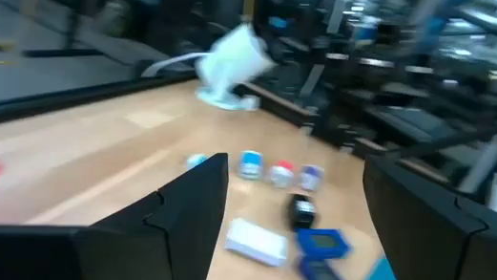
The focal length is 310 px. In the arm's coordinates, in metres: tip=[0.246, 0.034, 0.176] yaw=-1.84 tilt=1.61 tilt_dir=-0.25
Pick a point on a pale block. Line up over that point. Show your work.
Pale block: pixel (257, 243)
Where the gripper would land: below the picture
Offset right in the picture: about 0.054 m
Offset up in the picture: about 0.176 m
Picture right, in the arm's axes = (cos(yaw), sin(yaw)) = (cos(-1.84), sin(-1.84)) = (-0.266, -0.964)
Picture up, in the arm's axes = (-sin(yaw), cos(yaw)) = (0.964, -0.266)
Move = offset right * picture right + offset up * picture up = 0.054 * (-0.266, -0.964) + 0.176 * (0.964, -0.266) = (0.155, -0.099) m
Target = tip + move = (0.246, 0.034) + (0.155, -0.099) = (0.401, -0.065) m
Length of the move = sqrt(0.155^2 + (-0.099)^2) = 0.184 m
Lined up before moving (within 0.02 m)? 0.184 >= 0.02, so no
